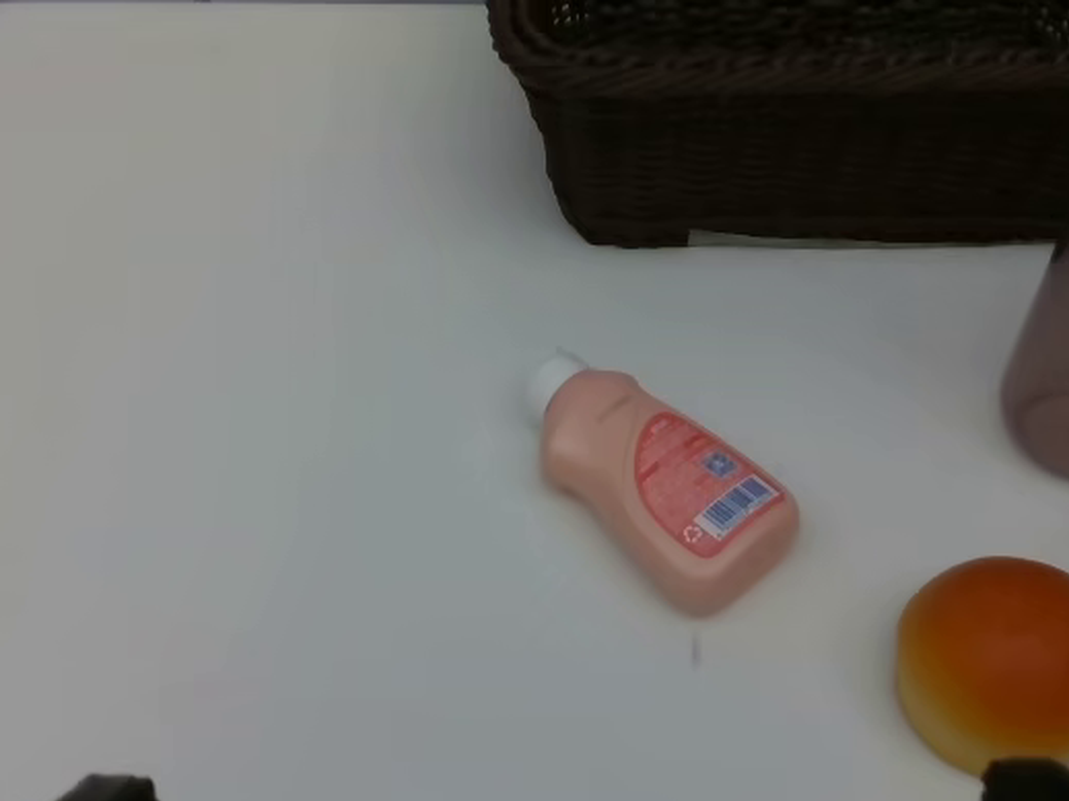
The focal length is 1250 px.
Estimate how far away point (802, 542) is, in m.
0.44
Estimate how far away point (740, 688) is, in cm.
40.6
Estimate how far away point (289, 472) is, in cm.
46.0
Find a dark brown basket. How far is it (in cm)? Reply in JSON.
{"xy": [909, 122], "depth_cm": 46.6}
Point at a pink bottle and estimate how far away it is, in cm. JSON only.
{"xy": [684, 503], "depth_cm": 41.1}
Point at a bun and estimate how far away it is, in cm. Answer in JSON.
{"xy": [1010, 649], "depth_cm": 36.5}
